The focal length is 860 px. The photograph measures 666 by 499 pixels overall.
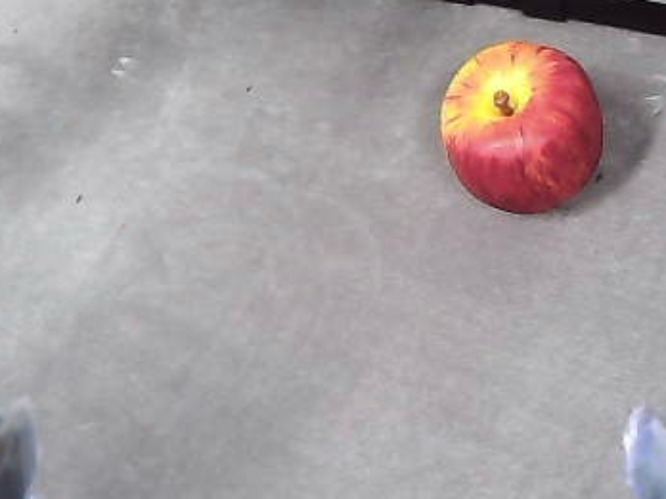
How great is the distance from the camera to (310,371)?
408 millimetres

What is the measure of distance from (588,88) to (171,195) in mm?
242

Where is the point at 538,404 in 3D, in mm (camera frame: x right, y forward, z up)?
(87, 363, -66)

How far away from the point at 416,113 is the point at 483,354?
145 millimetres

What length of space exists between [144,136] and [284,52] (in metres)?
0.099

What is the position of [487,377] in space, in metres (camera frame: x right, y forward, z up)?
(0.068, 0.377, -0.056)

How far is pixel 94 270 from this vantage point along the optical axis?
48.8cm

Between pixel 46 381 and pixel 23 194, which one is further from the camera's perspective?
pixel 23 194

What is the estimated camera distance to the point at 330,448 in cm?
38.6

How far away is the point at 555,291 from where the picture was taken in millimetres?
385

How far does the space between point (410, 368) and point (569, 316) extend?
0.243ft

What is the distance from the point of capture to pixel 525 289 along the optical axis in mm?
391

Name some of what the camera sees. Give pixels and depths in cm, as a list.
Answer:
- apple (525,127): 35.8 cm
- bench (192,291): 45.5 cm

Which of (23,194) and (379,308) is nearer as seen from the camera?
(379,308)

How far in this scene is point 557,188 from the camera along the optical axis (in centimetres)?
37.2

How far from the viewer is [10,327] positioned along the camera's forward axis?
48.8cm

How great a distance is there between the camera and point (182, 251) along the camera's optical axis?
18.54 inches
